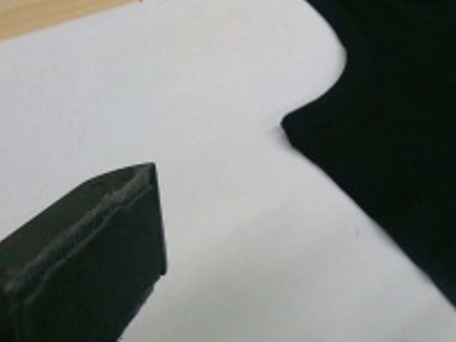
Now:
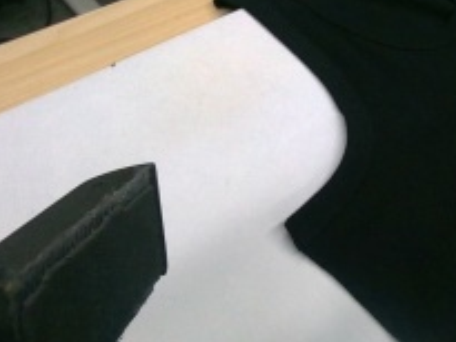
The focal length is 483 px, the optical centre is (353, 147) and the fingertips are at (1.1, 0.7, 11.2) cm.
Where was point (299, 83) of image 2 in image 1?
[308, 20]
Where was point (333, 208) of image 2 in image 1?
[327, 116]
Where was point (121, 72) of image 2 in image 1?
[148, 5]
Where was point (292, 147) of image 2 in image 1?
[296, 67]
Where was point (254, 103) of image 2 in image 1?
[266, 33]
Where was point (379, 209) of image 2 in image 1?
[369, 119]
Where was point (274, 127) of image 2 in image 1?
[282, 52]
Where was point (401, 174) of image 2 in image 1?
[393, 94]
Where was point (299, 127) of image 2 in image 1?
[304, 53]
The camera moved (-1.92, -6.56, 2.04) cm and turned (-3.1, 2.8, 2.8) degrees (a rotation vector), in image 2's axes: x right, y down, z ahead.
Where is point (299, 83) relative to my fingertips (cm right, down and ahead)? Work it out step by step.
Same point in image 1: (308, 20)
Lens distortion: small
Without the rotation = (308, 20) rotated by (3.1, -2.8, -2.8) degrees = (276, -6)
Shift in y = -6 - 83 = -89 px
Pixels from centre = -6 - 147 = -153 px
Depth = (focal length * move down - pixels from centre * move ahead) / shift = (483 * (-6.56) - (-153) * 2.04) / (-89) = (-3168.48 - (-312.12)) / (-89) = -2856.36 / (-89) = 32.1 cm
Right of the camera = (x - centre x) * depth / focal length = (299 - 353) * 32.1 / 483 = -3.6 cm
Down from the camera = (y - centre y) * depth / focal length = (83 - 147) * 32.1 / 483 = -4.3 cm
From the fingertips = (right, down, depth) - fingertips = (-3.6, -4.3, 32.1) - (1.1, 0.7, 11.2) = (-4.7, -5.0, 20.9) cm
Between the fingers? no
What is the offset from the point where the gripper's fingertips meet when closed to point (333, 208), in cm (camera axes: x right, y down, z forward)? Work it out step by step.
Same point in image 1: (327, 116)
Lens distortion: small
Without the rotation = (327, 116) rotated by (3.1, -2.8, -2.8) degrees = (301, 91)
Shift in y = 91 - 208 = -117 px
Pixels from centre = 91 - 147 = -56 px
Depth = (focal length * move down - pixels from centre * move ahead) / shift = (483 * (-6.56) - (-56) * 2.04) / (-117) = (-3168.48 - (-114.24)) / (-117) = -3054.24 / (-117) = 26.1 cm
Right of the camera = (x - centre x) * depth / focal length = (333 - 353) * 26.1 / 483 = -1.1 cm
Down from the camera = (y - centre y) * depth / focal length = (208 - 147) * 26.1 / 483 = 3.3 cm
From the fingertips = (right, down, depth) - fingertips = (-1.1, 3.3, 26.1) - (1.1, 0.7, 11.2) = (-2.2, 2.6, 14.9) cm
Between the fingers? no
